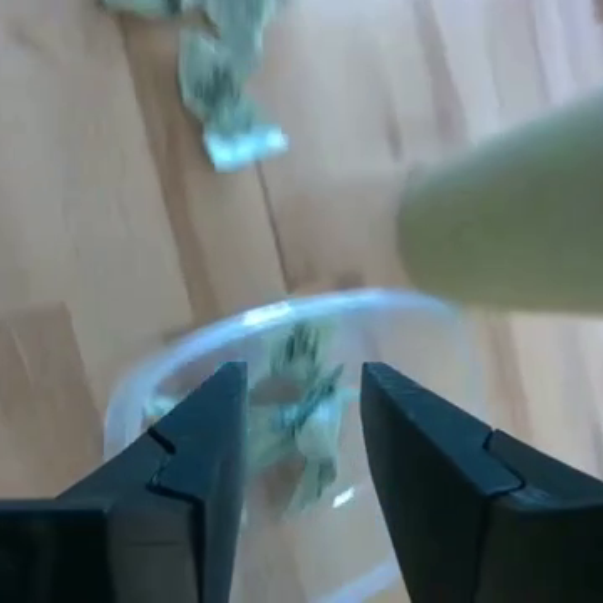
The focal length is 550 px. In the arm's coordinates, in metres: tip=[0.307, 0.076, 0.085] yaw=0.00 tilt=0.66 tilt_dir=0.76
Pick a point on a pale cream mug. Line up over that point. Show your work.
Pale cream mug: at (600, 215)
Spot straight below the gripper: (156, 369)
Gap right in the picture ~ 0.122 m
Gap up in the picture ~ 0.053 m
Picture right, in the arm's axes = (cos(yaw), sin(yaw)) = (cos(0.00), sin(0.00)) = (1.000, 0.000)
Picture up, in the arm's axes = (-sin(yaw), cos(yaw)) = (0.000, 1.000)
Move = gap right * picture right + gap up * picture up = 0.122 * (1.000, 0.000) + 0.053 * (0.000, 1.000) = (0.122, 0.053) m
Goal = tip + move = (0.307, 0.076) + (0.122, 0.053) = (0.429, 0.129) m
Distance to move = sqrt(0.122**2 + 0.053**2) = 0.133 m
Lined up already (within 0.02 m)? 0.133 >= 0.02, so no
